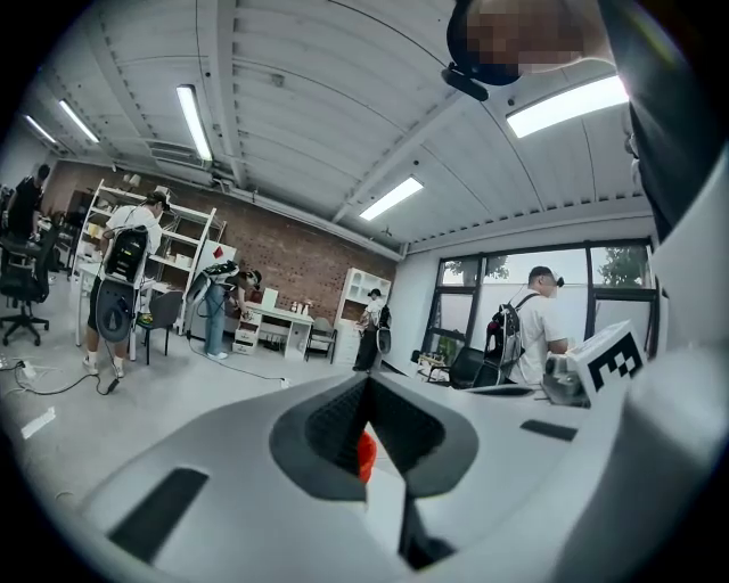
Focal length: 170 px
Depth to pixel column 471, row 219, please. 225.9 centimetres or so.
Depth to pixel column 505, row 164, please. 119.2 centimetres or so.
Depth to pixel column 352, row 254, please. 354.8 centimetres or so.
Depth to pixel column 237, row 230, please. 251.0 centimetres or so.
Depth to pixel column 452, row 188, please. 179.8 centimetres or so.
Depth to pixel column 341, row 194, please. 251.1 centimetres or so.
